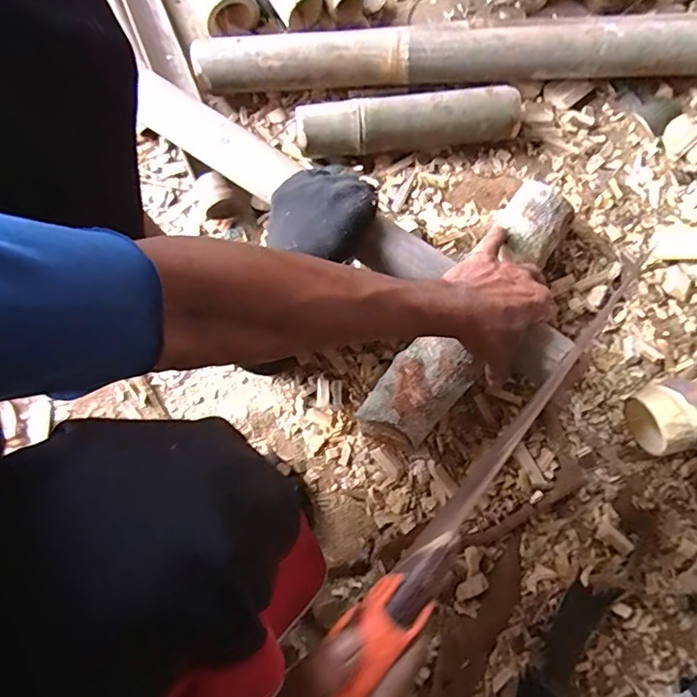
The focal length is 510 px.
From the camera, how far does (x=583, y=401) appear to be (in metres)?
0.58

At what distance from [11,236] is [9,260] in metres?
0.01

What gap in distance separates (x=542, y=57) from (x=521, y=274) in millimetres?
301

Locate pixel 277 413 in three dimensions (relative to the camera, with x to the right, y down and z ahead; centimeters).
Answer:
(-8.0, 7.4, 59.0)

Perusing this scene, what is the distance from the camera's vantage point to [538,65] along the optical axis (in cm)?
58.4

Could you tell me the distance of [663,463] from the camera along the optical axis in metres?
0.56

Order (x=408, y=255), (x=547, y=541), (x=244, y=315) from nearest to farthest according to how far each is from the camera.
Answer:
(x=244, y=315), (x=408, y=255), (x=547, y=541)

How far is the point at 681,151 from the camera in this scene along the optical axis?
60.2cm

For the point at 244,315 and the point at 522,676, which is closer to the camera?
the point at 244,315

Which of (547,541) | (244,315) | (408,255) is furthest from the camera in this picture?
(547,541)

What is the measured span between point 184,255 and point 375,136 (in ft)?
1.23

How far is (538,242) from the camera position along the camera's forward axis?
53.4 cm

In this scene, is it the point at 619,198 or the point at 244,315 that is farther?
the point at 619,198

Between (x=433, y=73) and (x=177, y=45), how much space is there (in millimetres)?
334

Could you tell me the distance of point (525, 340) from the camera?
49.1 cm

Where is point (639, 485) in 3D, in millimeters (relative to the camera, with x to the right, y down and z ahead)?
(325, 152, 559)

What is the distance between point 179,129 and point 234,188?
0.09m

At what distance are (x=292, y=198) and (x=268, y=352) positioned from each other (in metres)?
0.22

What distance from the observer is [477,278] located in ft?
1.53

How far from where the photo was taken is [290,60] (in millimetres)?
589

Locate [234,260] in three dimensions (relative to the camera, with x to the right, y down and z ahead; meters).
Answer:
(-0.068, -0.053, 0.305)

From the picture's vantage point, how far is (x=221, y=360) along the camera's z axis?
33.4 cm

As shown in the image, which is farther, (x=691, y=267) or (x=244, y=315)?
(x=691, y=267)
